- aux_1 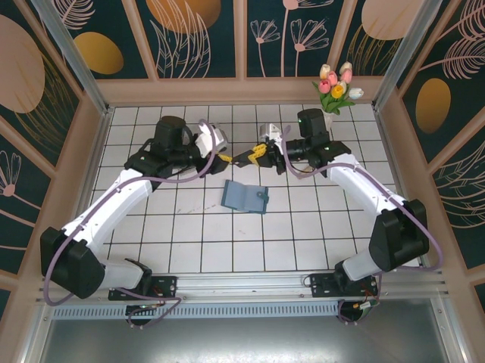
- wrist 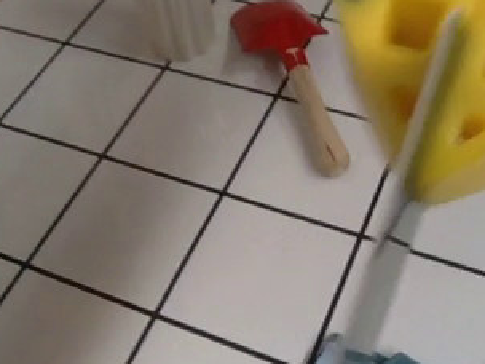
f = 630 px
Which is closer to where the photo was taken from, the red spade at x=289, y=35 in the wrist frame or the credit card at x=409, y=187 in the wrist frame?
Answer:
The credit card
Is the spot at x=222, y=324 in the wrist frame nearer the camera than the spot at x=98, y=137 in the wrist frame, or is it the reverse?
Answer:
The spot at x=222, y=324 in the wrist frame
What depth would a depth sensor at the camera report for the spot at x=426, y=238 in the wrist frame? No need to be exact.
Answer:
Approximately 0.40 m
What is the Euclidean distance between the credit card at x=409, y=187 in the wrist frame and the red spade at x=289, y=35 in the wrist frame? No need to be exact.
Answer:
Approximately 0.40 m
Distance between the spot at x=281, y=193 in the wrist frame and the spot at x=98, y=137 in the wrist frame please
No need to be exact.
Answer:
Approximately 0.15 m
